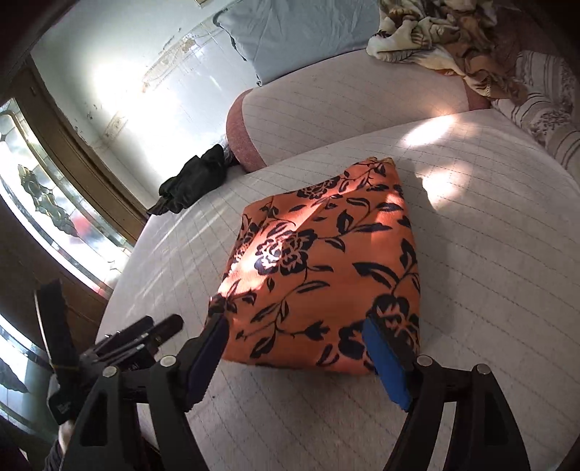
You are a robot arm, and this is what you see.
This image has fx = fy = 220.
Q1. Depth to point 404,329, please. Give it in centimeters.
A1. 15.6

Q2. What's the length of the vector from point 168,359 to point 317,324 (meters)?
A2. 0.134

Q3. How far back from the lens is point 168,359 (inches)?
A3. 2.7

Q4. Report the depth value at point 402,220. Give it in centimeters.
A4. 22.0

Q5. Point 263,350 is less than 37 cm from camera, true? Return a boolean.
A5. True

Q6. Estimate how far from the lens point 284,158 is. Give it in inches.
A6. 23.8

